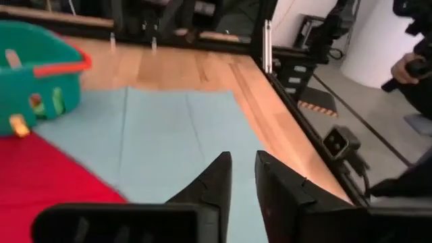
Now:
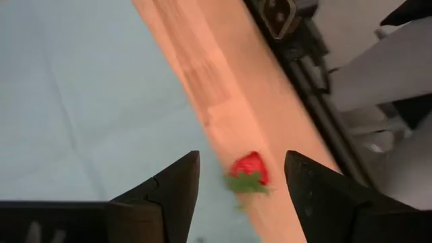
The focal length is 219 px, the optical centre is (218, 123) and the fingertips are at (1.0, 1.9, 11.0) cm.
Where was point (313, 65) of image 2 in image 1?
[357, 176]
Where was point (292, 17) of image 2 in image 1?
[346, 146]
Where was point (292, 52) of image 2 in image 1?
[342, 169]
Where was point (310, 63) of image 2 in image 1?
[355, 175]
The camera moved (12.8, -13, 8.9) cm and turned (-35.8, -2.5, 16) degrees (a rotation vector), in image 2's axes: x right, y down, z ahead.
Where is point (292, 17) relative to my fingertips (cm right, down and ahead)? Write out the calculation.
In image 1: (346, 146)
Lens distortion: small
With the camera's turn undone = (346, 146) rotated by (35.8, 2.5, -16) degrees = (368, -54)
Disparity in x = 368 - 292 = 76 px
Pixels from centre = 368 - 218 = 150 px
Depth = (focal length * move right - pixels from centre * move ahead) / disparity = (219 * 12.8 - 150 * 8.9) / 76 = (2803.2 - 1335) / 76 = 1468.2 / 76 = 19.3 cm
Right of the camera ≈ 6.6 cm
Down from the camera ≈ -9.4 cm
From the fingertips = (right, down, depth) - fingertips = (6.6, -9.4, 19.3) - (1.0, 1.9, 11.0) = (5.6, -11.3, 8.3) cm
Between the fingers? no
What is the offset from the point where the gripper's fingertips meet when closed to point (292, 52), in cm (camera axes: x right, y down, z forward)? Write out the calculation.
In image 1: (342, 169)
Lens distortion: small
With the camera's turn undone = (342, 169) rotated by (35.8, 2.5, -16) degrees = (360, -19)
Disparity in y = -19 - 52 = -71 px
Pixels from centre = -19 - 123 = -142 px
Depth = (focal length * move down - pixels from centre * move ahead) / disparity = (219 * (-13) - (-142) * 8.9) / (-71) = (-2847 - (-1263.8)) / (-71) = -1583.2 / (-71) = 22.3 cm
Right of the camera = (x - centre x) * depth / focal length = (292 - 218) * 22.3 / 219 = 7.5 cm
Down from the camera = (y - centre y) * depth / focal length = (52 - 123) * 22.3 / 219 = -7.2 cm
From the fingertips = (right, down, depth) - fingertips = (7.5, -7.2, 22.3) - (1.0, 1.9, 11.0) = (6.5, -9.1, 11.3) cm
Between the fingers? no
